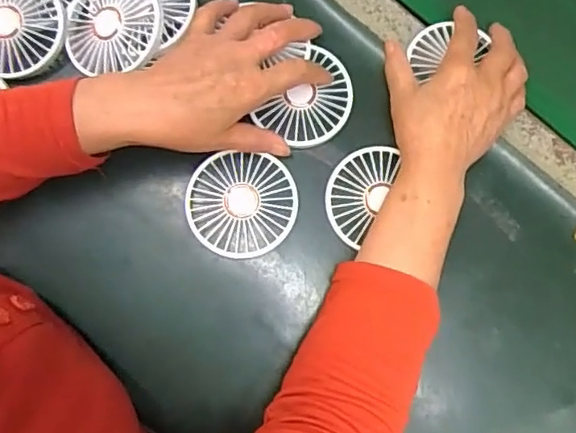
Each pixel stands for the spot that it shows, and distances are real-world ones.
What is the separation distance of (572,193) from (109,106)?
378 mm

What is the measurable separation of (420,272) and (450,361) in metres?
0.105

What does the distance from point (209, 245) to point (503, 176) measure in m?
0.251

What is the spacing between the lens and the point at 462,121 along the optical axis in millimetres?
427

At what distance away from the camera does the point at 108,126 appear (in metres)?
0.384

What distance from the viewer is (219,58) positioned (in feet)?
1.357

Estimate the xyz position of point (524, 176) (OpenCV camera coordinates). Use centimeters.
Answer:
(20.1, -3.4, 47.3)

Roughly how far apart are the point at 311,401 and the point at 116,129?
0.228m

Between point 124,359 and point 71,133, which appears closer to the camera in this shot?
point 71,133

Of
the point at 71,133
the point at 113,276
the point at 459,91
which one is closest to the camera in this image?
the point at 71,133

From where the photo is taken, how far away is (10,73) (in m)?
0.457

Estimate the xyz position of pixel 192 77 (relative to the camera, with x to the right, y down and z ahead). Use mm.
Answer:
(-68, -99, 402)

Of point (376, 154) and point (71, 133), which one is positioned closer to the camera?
point (71, 133)

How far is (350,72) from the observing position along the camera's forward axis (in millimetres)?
474

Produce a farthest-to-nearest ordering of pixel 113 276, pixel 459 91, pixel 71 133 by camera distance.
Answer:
pixel 113 276
pixel 459 91
pixel 71 133

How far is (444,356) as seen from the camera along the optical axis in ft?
1.534

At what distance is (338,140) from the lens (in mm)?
475

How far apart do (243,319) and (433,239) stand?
16.5cm

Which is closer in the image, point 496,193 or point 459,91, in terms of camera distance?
point 459,91

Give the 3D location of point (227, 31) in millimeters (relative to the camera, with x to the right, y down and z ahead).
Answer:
(-46, -141, 427)

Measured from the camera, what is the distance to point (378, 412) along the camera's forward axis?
1.262 ft

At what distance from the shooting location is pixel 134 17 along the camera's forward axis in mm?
449

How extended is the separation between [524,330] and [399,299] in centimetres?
13.5
